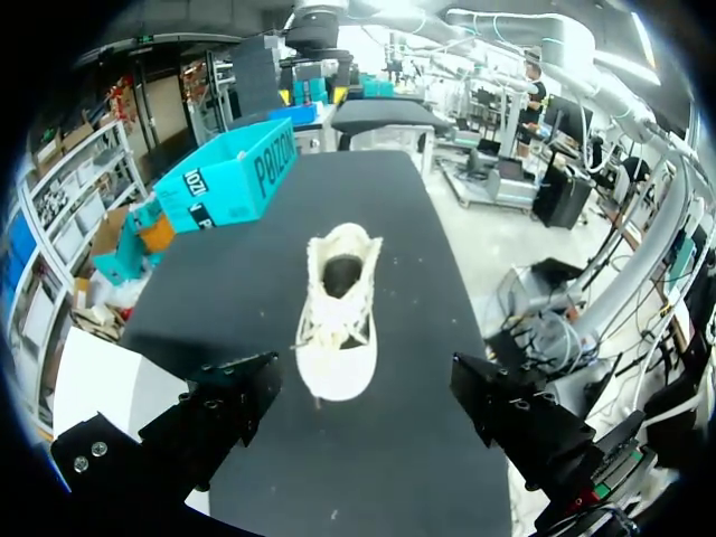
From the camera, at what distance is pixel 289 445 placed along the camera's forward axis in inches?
8.29

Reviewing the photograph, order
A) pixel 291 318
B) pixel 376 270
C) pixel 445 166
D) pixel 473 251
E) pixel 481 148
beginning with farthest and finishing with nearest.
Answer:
pixel 445 166
pixel 481 148
pixel 473 251
pixel 376 270
pixel 291 318

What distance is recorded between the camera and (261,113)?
4.573 ft

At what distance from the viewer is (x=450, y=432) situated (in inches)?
8.71

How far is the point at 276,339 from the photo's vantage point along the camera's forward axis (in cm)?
30.4

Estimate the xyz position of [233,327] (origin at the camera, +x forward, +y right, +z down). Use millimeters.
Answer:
(313, -197, 80)

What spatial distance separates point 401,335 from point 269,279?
23.1 cm

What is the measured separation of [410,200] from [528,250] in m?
1.525

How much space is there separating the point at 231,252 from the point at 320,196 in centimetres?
25.0

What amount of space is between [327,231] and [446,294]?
0.830 ft

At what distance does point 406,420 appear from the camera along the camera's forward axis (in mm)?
236

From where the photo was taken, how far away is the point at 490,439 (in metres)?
0.060

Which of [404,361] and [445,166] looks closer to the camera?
[404,361]

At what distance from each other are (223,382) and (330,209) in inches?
18.76

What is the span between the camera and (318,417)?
23.7cm

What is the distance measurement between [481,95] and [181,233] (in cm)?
391.7

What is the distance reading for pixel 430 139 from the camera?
126.1 cm

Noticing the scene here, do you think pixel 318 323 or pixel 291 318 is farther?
pixel 291 318

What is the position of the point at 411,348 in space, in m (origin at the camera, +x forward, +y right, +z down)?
(0.298, 0.063, 0.098)

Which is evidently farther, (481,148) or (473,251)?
(481,148)

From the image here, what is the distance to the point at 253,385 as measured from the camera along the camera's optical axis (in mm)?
75

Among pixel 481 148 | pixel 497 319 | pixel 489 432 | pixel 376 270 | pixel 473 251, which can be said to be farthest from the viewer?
pixel 481 148

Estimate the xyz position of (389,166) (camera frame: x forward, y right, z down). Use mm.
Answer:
(678, 81, -336)
